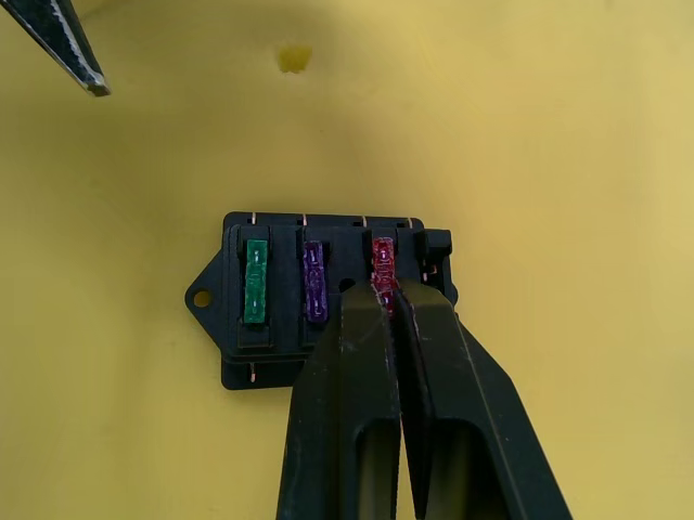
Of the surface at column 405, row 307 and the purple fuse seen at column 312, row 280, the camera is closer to the surface at column 405, row 307.
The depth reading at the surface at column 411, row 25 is 156 millimetres.
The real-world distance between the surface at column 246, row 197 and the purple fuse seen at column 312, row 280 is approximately 38 millimetres.
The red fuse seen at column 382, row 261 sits 111 millimetres from the camera.
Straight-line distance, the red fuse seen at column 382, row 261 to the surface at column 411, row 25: 99 millimetres.
